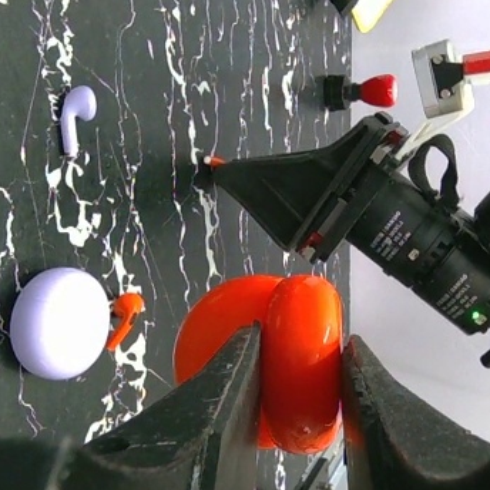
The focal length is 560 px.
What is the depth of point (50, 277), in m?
0.235
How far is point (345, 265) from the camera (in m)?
0.762
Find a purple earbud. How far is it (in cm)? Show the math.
Location: (79, 104)
Opposite edges: (68, 154), (85, 86)
Size in the image = √((85 - 68)² + (154 - 86)²) = 70 px
Actual size ≈ 3.2 cm
Distance from the camera = focal length · actual size / size in the image = 560 · 3.2 / 70 = 25.6 cm
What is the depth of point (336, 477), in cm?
75.4
